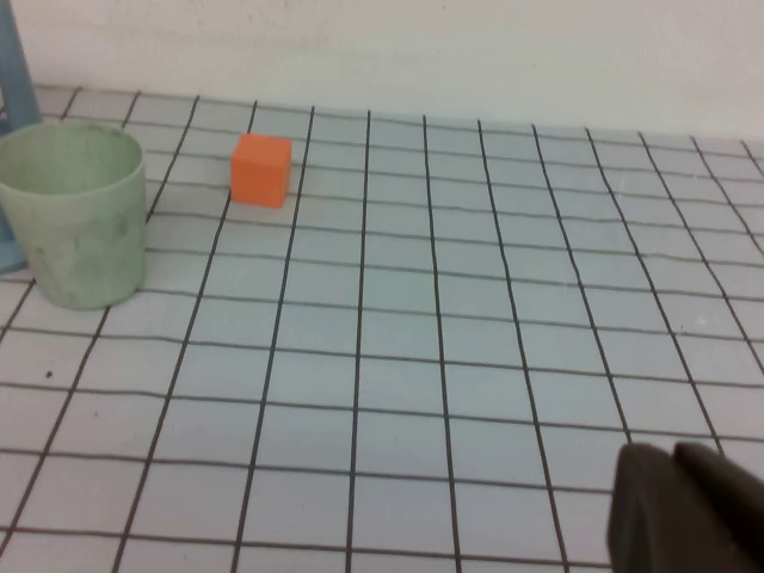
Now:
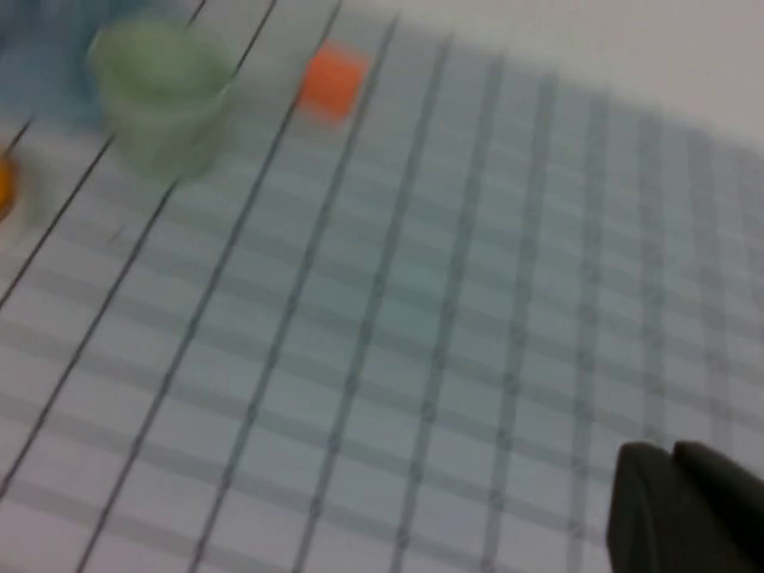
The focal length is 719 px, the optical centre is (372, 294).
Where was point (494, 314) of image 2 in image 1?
[490, 336]
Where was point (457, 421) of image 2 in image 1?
[491, 455]
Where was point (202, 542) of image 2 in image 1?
out of view
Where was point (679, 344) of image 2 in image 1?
[698, 314]
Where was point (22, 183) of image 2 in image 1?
out of view
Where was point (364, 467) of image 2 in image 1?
[399, 537]
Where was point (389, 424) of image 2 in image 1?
[413, 480]
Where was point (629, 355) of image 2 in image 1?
[651, 337]
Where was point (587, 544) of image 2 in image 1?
hidden
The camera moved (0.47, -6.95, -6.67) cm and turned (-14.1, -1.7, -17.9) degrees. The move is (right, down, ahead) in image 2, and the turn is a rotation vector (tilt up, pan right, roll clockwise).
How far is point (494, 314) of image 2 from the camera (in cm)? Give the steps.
Same point in image 1: (490, 336)
Lens distortion: small
Without the rotation = (490, 336) rotated by (14.1, 1.7, 17.9) degrees = (522, 199)
Shift in y = 199 - 314 = -115 px
Pixels from centre = 199 - 294 = -95 px
Depth = (focal length * move down - pixels from centre * move ahead) / shift = (719 * (-6.95) - (-95) * (-6.67)) / (-115) = (-4997.05 - 633.65) / (-115) = -5630.7 / (-115) = 49.0 cm
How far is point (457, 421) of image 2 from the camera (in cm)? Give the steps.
Same point in image 1: (491, 455)
Lens distortion: small
Without the rotation = (491, 455) rotated by (14.1, 1.7, 17.9) degrees = (482, 310)
Shift in y = 310 - 421 = -111 px
Pixels from centre = 310 - 294 = 16 px
Depth = (focal length * move down - pixels from centre * move ahead) / shift = (719 * (-6.95) - 16 * (-6.67)) / (-111) = (-4997.05 - (-106.72)) / (-111) = -4890.33 / (-111) = 44.1 cm
